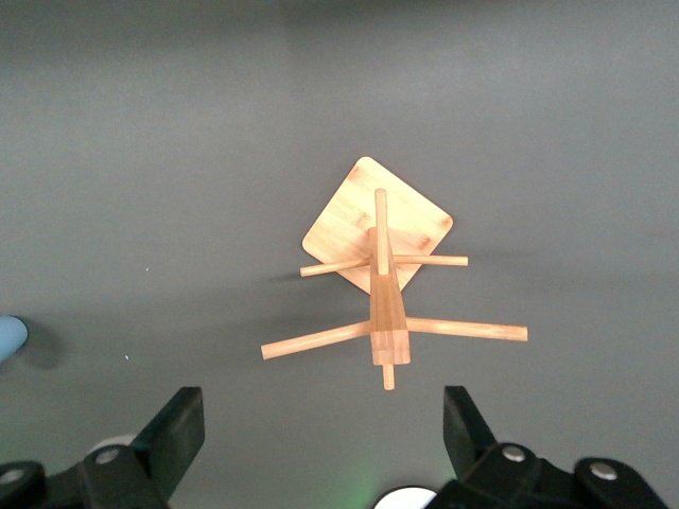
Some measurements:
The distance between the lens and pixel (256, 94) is 55.7cm.
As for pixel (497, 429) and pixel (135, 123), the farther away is pixel (497, 429).
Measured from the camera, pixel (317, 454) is 70.1cm away.
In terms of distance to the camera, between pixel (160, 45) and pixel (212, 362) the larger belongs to pixel (212, 362).
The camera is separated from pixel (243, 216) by 60.2cm.
